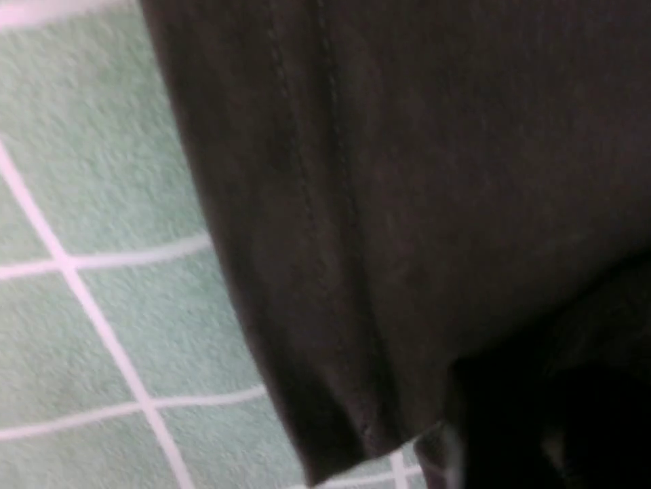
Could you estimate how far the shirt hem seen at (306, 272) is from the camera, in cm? around 10.3 centimetres
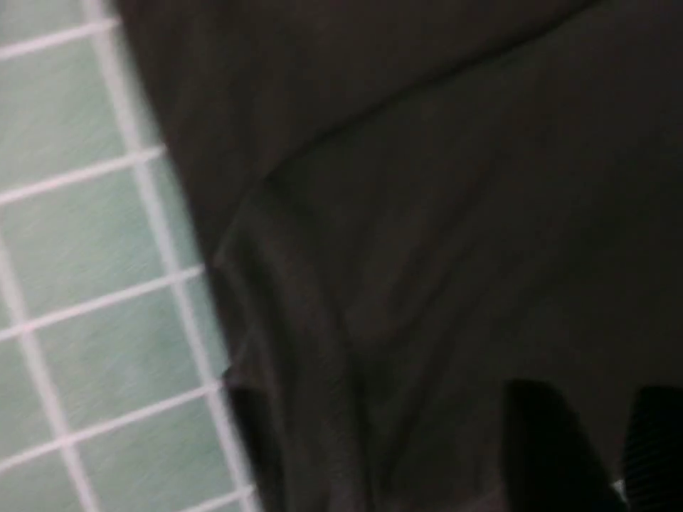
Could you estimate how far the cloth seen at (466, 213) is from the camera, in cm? around 20.7 centimetres
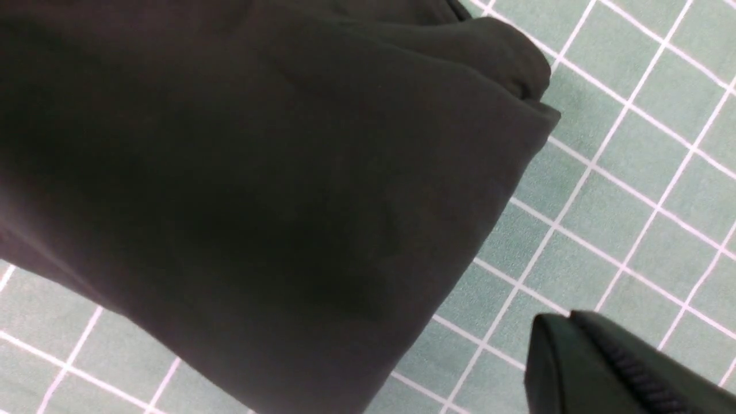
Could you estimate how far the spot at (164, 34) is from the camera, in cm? around 23.8 centimetres
